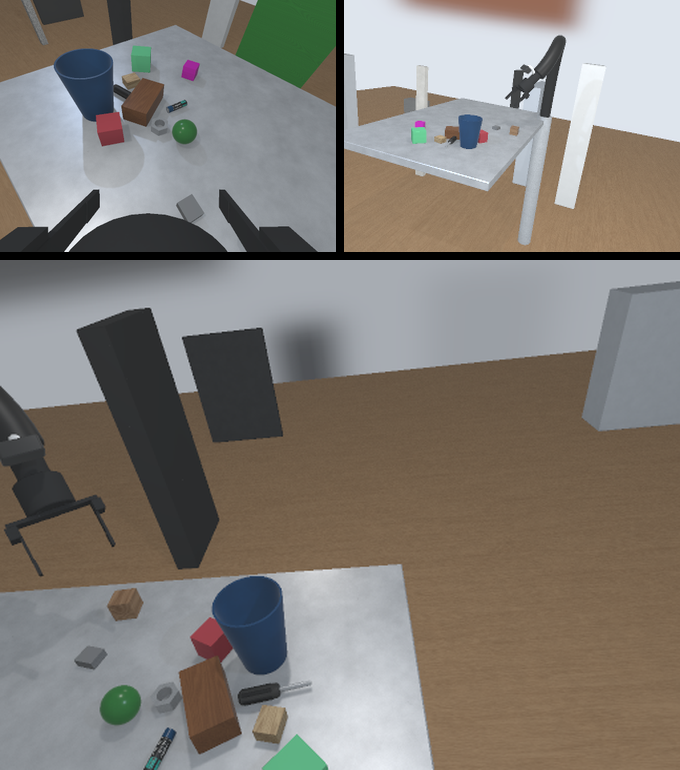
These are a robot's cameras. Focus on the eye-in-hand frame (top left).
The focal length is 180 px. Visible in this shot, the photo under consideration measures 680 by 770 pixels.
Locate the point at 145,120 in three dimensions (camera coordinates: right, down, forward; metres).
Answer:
(-0.043, -0.010, 0.356)

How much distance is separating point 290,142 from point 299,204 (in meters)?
0.133

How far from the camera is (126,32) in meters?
1.557

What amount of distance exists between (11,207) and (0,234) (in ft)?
0.457

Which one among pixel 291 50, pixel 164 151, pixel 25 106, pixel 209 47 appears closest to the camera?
pixel 164 151

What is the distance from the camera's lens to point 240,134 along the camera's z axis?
382 millimetres

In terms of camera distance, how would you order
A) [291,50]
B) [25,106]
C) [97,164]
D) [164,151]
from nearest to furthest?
[97,164], [164,151], [25,106], [291,50]

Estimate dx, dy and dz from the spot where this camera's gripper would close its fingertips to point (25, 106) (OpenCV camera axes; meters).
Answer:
(-0.289, -0.097, 0.236)

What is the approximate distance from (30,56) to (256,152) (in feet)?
8.187

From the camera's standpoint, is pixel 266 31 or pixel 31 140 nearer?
pixel 31 140

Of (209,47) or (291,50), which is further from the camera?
(291,50)

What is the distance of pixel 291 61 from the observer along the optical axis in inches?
48.60

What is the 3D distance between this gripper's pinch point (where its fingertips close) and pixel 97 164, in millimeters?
205

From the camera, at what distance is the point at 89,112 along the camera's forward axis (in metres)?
0.340

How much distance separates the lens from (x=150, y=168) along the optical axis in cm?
31.3

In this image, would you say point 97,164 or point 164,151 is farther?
point 164,151

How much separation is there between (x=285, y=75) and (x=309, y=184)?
1.241m

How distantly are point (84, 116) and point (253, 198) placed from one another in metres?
0.341

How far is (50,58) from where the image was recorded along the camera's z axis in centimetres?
200.0

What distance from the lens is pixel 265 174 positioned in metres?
0.327

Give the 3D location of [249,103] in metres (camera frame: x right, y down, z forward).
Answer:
(0.201, -0.056, 0.448)

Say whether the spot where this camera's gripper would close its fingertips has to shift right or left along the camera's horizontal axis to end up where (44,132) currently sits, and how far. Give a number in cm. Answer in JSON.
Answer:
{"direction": "left", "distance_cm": 22.5}

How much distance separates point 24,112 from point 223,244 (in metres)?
0.428

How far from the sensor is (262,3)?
1.188m

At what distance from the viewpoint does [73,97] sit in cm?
31.2

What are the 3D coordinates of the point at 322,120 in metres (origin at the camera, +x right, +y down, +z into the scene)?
(0.372, -0.013, 0.434)
